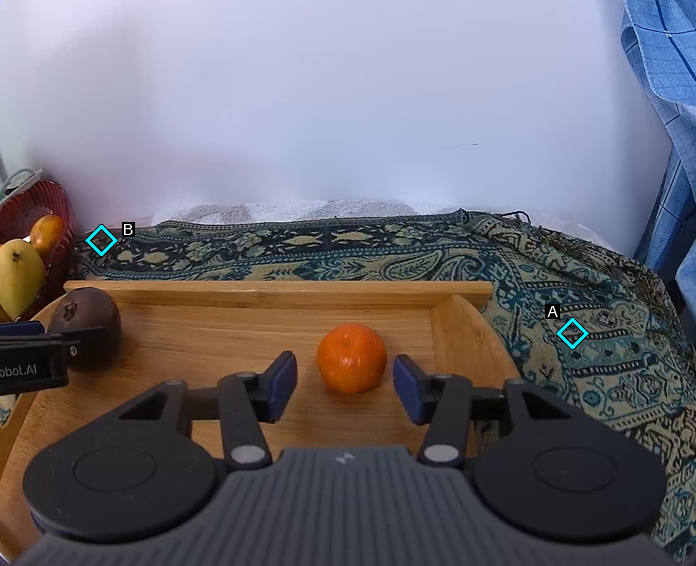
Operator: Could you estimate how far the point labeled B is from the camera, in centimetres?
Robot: 37.1 centimeters
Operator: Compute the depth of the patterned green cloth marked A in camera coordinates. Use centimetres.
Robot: 20.3 centimeters
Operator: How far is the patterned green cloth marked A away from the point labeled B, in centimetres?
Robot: 54.9 centimeters
